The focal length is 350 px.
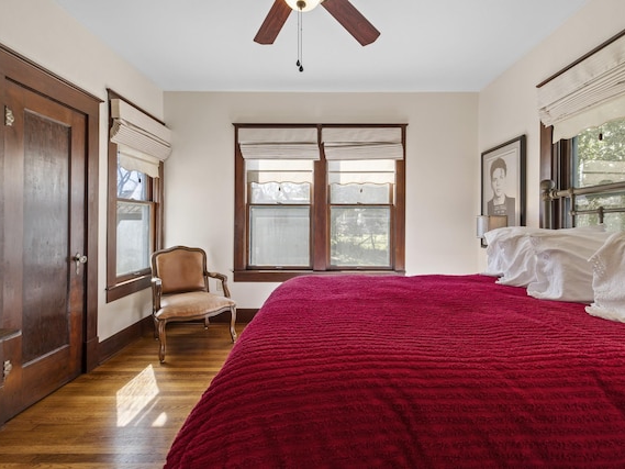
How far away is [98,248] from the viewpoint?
119 inches

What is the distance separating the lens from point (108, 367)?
117 inches

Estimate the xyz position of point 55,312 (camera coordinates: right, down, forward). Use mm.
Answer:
(-1883, 572, 2585)

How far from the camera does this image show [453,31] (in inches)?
109

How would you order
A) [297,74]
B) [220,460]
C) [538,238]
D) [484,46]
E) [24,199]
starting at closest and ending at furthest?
[220,460]
[538,238]
[24,199]
[484,46]
[297,74]

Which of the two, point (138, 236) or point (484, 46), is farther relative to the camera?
point (138, 236)

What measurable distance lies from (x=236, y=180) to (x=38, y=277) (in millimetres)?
2120

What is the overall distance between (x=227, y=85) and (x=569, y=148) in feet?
10.9

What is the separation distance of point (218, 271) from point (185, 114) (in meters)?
1.87

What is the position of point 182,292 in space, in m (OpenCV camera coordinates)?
(-1.36, 0.61, 3.66)

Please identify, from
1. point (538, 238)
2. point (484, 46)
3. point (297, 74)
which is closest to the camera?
point (538, 238)

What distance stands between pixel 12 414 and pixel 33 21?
2.54 meters

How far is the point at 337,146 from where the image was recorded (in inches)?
156

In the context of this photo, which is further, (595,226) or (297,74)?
(297,74)

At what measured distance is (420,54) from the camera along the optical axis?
313 centimetres

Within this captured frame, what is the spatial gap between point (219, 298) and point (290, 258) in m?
1.02

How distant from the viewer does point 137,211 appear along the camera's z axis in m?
3.73

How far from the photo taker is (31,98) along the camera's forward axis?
7.59 feet

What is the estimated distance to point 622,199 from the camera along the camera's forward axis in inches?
84.1

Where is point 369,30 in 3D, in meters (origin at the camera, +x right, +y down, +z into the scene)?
(0.35, -1.25, 2.10)

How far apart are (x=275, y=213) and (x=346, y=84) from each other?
1.67m

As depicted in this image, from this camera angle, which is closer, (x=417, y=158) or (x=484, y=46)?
(x=484, y=46)

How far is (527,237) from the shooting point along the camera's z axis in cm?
219
